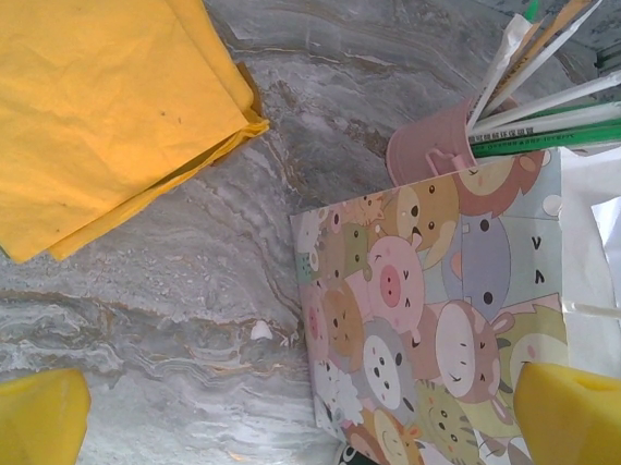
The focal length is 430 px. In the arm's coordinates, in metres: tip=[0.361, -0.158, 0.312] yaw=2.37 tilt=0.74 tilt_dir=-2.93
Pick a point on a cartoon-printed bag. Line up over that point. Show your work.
Cartoon-printed bag: pixel (429, 278)
Spot straight below the gripper: (139, 318)
Gap right in the image ≈ 0.135 m
Gap up in the image ≈ 0.029 m
Image right, in the arm's axes = (cos(yaw), sin(yaw)) = (cos(2.37), sin(2.37)) = (-0.717, 0.697)
Image up, in the arm's axes = (-sin(yaw), cos(yaw)) = (-0.697, -0.717)
Move = gap right * image right + gap up * image up = 0.135 * (-0.717, 0.697) + 0.029 * (-0.697, -0.717) = (-0.117, 0.073) m
Goal = tip + move = (0.361, -0.158) + (-0.117, 0.073) = (0.244, -0.085) m
Length of the move = sqrt((-0.117)^2 + 0.073^2) = 0.138 m
Lined up before moving (within 0.02 m)? 0.138 >= 0.02, so no
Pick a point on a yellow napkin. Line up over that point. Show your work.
Yellow napkin: pixel (93, 89)
Spot straight below the gripper: (139, 318)
Gap right in the image ≈ -0.047 m
Gap up in the image ≈ 0.164 m
Image right, in the arm's axes = (cos(yaw), sin(yaw)) = (cos(2.37), sin(2.37)) = (-0.717, 0.697)
Image up, in the arm's axes = (-sin(yaw), cos(yaw)) = (-0.697, -0.717)
Move = gap right * image right + gap up * image up = -0.047 * (-0.717, 0.697) + 0.164 * (-0.697, -0.717) = (-0.081, -0.150) m
Goal = tip + move = (0.361, -0.158) + (-0.081, -0.150) = (0.280, -0.308) m
Length of the move = sqrt((-0.081)^2 + (-0.150)^2) = 0.170 m
Lined up before moving (within 0.02 m)? 0.170 >= 0.02, so no
